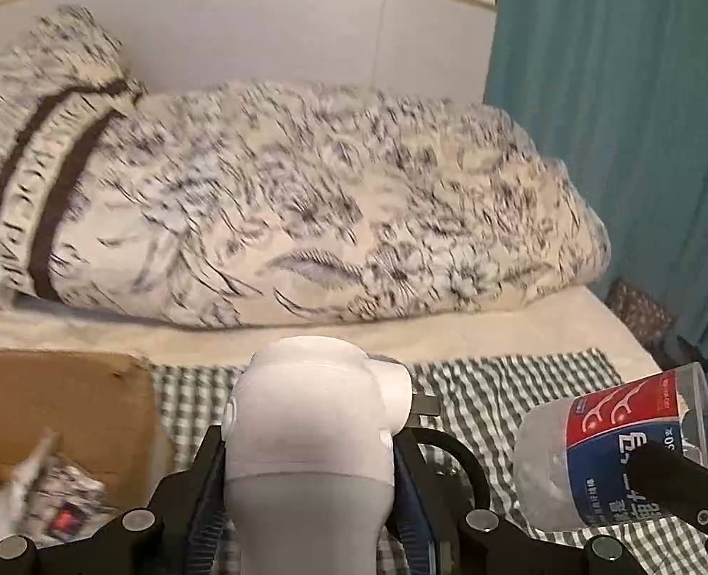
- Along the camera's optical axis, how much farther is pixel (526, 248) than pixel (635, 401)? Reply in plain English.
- Along the optical axis, pixel (526, 248) is offset behind pixel (635, 401) by 55.1 centimetres.
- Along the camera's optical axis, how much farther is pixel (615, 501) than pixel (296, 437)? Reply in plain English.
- Along the optical axis, pixel (615, 501) is offset behind pixel (296, 437) by 4.0 centimetres.
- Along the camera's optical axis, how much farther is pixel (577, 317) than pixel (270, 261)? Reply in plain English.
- Along the optical axis, pixel (577, 317) is offset behind pixel (270, 261) by 17.1 centimetres.
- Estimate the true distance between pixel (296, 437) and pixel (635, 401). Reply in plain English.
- The actual distance between pixel (296, 437) and pixel (635, 401) is close to 12.9 centimetres.
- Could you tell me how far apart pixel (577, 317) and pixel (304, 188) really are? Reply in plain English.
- From pixel (577, 317) to pixel (304, 188) it is 50.9 centimetres.
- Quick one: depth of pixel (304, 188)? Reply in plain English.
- The depth of pixel (304, 188) is 57.9 centimetres.
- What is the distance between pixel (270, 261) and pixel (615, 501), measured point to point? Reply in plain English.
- A string stretched from pixel (270, 261) to pixel (615, 501) would measure 46.2 centimetres.
